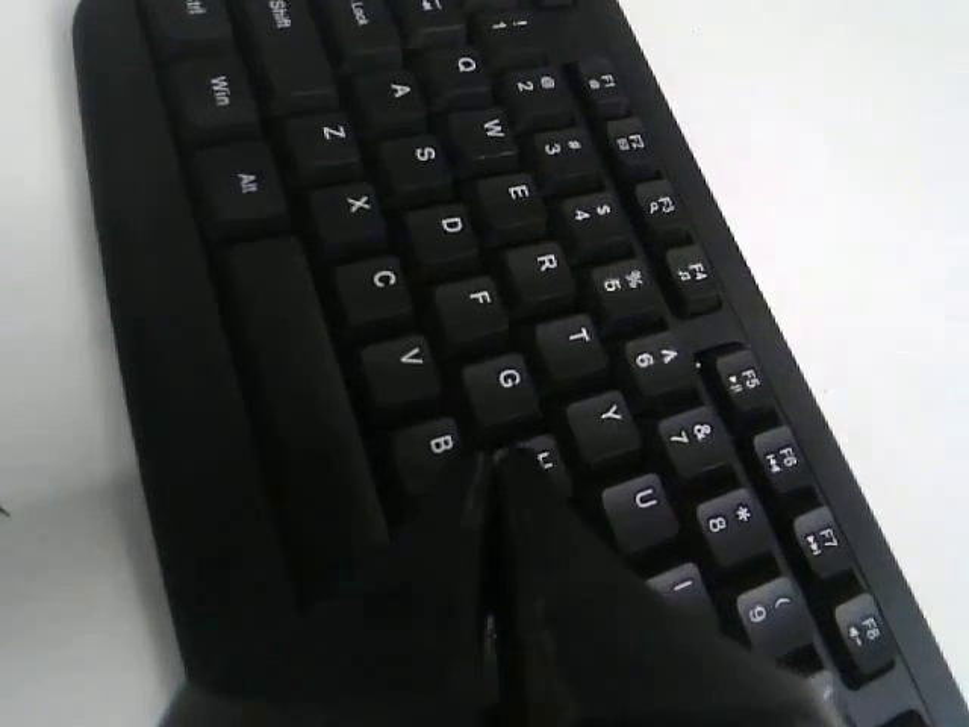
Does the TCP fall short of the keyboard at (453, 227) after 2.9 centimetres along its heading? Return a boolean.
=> True
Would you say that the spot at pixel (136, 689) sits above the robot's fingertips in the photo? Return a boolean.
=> False
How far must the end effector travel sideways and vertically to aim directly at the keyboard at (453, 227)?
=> 0.8 centimetres to the left / 3.7 centimetres up
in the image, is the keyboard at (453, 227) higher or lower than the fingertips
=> Higher
